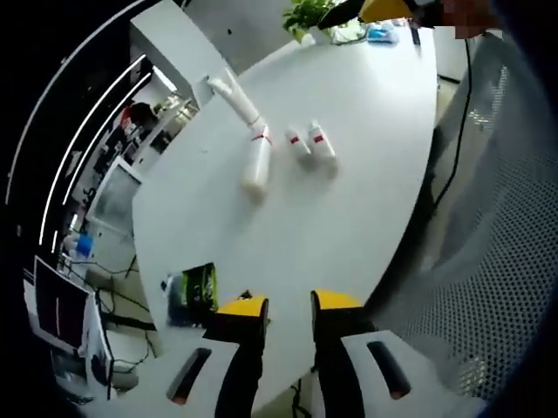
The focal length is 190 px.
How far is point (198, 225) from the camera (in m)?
0.37
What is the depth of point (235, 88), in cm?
34.0
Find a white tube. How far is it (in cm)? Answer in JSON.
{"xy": [227, 87], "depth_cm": 32.8}
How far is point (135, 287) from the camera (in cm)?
168.7
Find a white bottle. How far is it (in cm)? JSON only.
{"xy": [256, 171], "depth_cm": 30.6}
